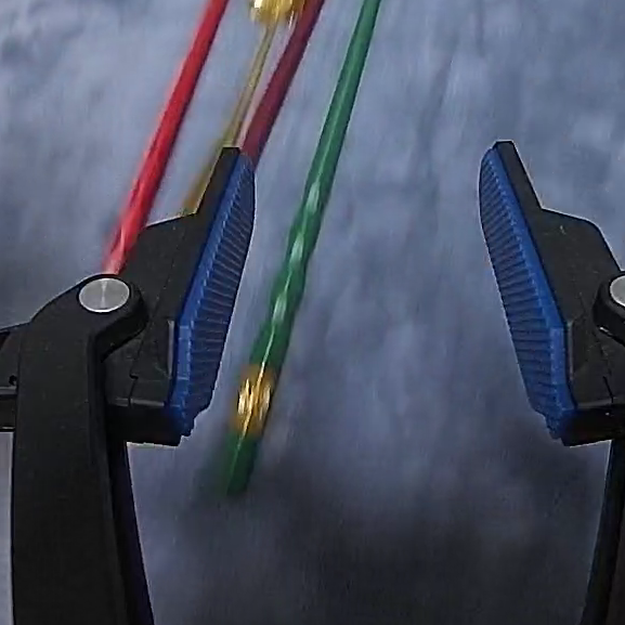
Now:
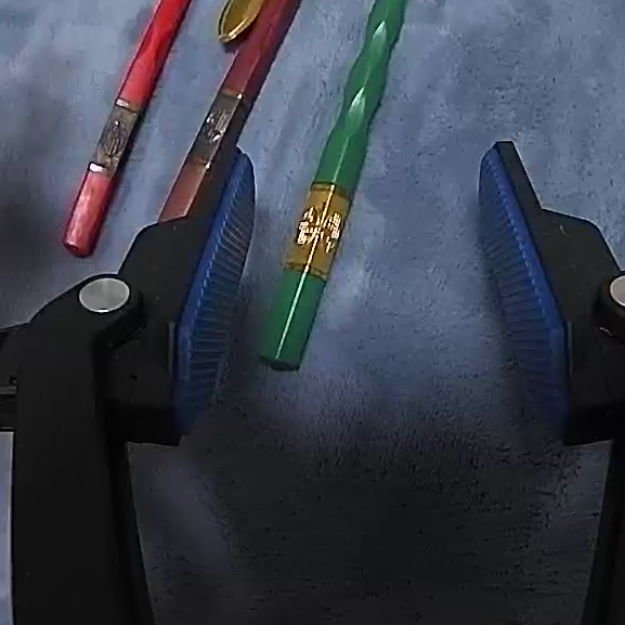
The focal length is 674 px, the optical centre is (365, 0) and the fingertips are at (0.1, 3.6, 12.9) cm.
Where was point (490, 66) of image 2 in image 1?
[386, 271]
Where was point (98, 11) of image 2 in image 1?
[76, 210]
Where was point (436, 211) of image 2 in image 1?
[342, 387]
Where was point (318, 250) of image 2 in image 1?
[254, 416]
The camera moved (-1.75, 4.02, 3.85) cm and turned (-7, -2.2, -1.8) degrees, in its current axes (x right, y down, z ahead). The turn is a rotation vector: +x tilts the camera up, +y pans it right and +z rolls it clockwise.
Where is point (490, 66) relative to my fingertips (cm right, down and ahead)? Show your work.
Match in image 1: (386, 271)
Lens distortion: too large to triangulate
Depth by eye ≈ 15.2 cm
Right of the camera = (x - centre x) · depth / focal length = (490 - 365) · 15.2 / 674 = 2.8 cm
Down from the camera = (y - centre y) · depth / focal length = (66 - 0) · 15.2 / 674 = 1.5 cm
From the fingertips = (right, down, depth) - fingertips = (2.8, 1.5, 15.2) - (0.1, 3.6, 12.9) = (2.7, -2.1, 2.3) cm
Would closing now pinch that exact spot? no
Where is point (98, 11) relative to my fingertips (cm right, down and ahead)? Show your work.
Match in image 1: (76, 210)
Lens distortion: too large to triangulate
Depth by eye ≈ 18.2 cm
Right of the camera ≈ -7.7 cm
Down from the camera ≈ 0.3 cm
From the fingertips = (right, down, depth) - fingertips = (-7.7, 0.3, 18.2) - (0.1, 3.6, 12.9) = (-7.8, -3.3, 5.3) cm
Would closing now pinch that exact spot? no
